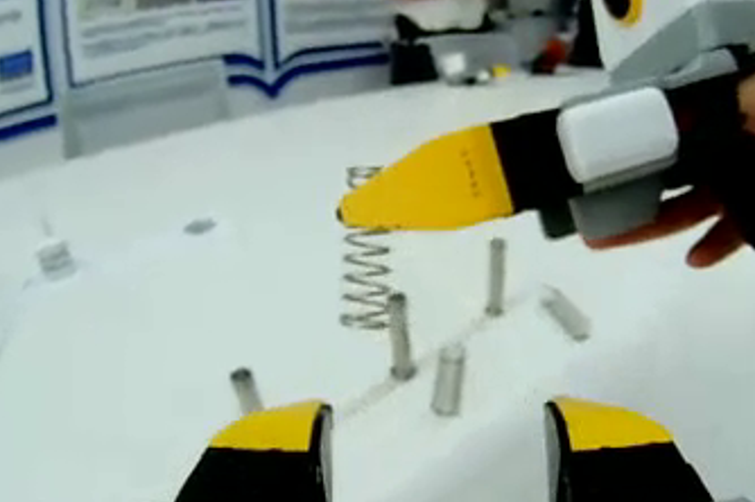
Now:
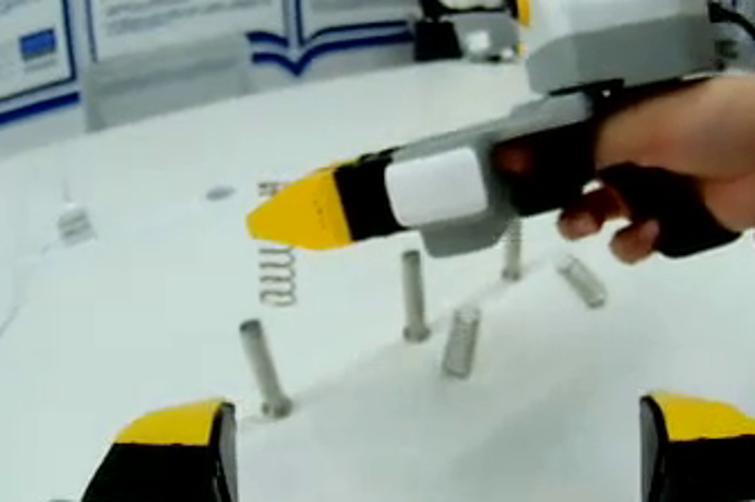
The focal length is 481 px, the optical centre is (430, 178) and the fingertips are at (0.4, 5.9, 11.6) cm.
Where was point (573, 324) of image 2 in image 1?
[558, 358]
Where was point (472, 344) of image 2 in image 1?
[459, 382]
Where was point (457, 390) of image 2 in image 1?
[445, 428]
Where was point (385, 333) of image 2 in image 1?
[371, 375]
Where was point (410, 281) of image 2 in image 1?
[396, 321]
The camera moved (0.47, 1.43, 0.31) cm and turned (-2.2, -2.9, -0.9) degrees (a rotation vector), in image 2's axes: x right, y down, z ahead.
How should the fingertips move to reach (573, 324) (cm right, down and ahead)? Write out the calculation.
Match in image 1: (558, 358)
Lens distortion: too large to triangulate
Estimated depth: about 28.5 cm
Right of the camera: about 9.0 cm
Down from the camera: about 9.2 cm
Offset = (right, down, depth) - fingertips = (9.0, 9.2, 28.5) - (0.4, 5.9, 11.6) = (8.6, 3.3, 16.9) cm
Is that point where the fingertips would close? no
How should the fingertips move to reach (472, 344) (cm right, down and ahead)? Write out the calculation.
Match in image 1: (459, 382)
Lens distortion: too large to triangulate
Estimated depth: about 26.8 cm
Right of the camera: about 2.5 cm
Down from the camera: about 9.7 cm
Offset = (right, down, depth) - fingertips = (2.5, 9.7, 26.8) - (0.4, 5.9, 11.6) = (2.1, 3.8, 15.2) cm
Is that point where the fingertips would close? no
